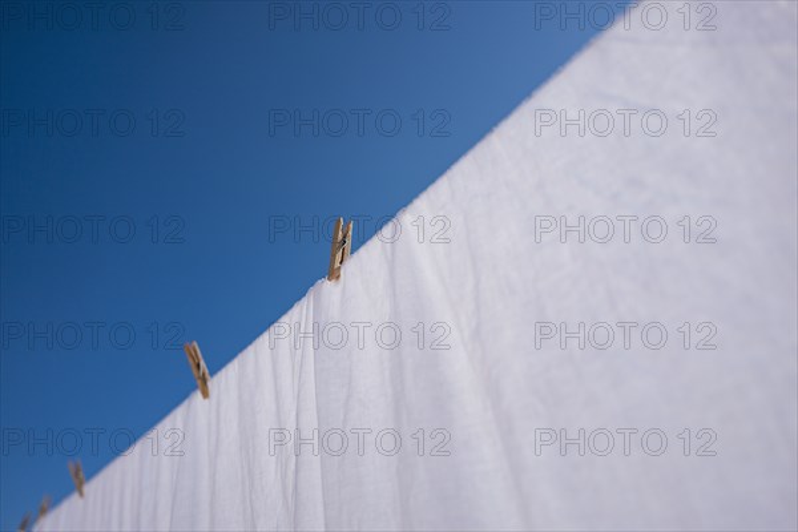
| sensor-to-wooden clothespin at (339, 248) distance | 20 in |
